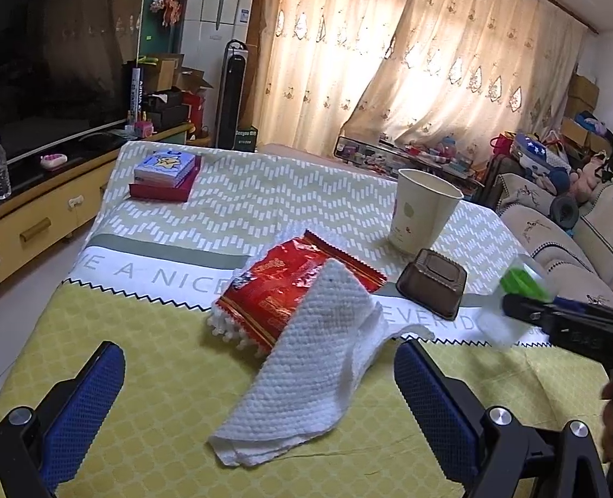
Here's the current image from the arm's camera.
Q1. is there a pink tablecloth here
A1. Nope.

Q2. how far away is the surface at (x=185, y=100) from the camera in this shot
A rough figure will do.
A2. 1.98 metres.

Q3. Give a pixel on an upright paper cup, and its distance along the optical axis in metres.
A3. (x=420, y=211), 0.35 metres

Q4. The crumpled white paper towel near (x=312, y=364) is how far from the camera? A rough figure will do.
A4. 0.18 metres.

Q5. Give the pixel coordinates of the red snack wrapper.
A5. (x=285, y=286)

